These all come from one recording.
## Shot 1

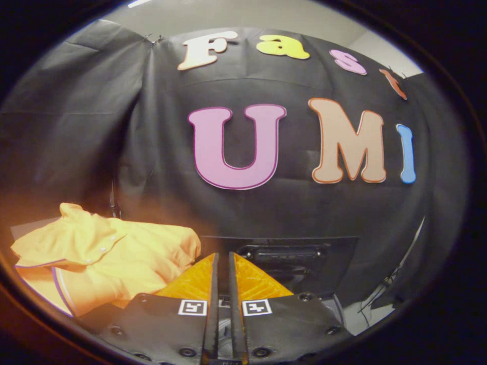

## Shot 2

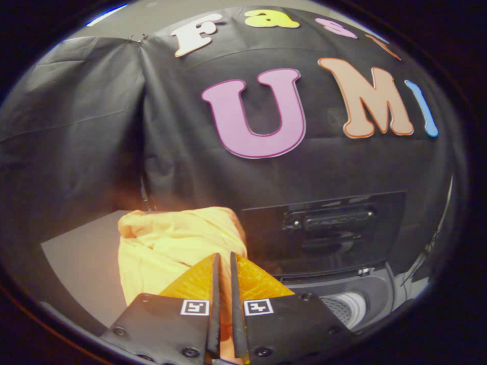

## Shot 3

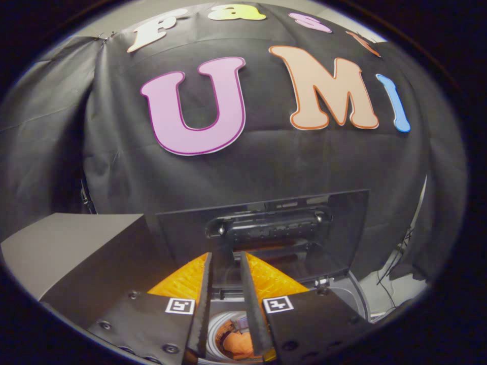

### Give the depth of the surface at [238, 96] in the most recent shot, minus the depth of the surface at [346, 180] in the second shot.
-76 millimetres

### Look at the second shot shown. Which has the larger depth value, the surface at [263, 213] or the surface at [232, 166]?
the surface at [232, 166]

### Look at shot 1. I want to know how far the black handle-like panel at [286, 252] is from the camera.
279 millimetres

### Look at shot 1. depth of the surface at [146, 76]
449 millimetres

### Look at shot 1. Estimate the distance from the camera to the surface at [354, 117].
418 millimetres

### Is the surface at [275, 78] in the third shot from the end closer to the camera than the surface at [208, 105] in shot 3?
no

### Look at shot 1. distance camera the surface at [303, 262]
278 millimetres

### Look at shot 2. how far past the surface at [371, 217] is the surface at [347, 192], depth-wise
196 millimetres

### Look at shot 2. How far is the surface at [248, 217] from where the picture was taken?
308 millimetres

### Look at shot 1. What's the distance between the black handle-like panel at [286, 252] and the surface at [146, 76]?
816 millimetres

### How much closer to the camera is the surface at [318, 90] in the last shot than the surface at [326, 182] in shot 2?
121 millimetres

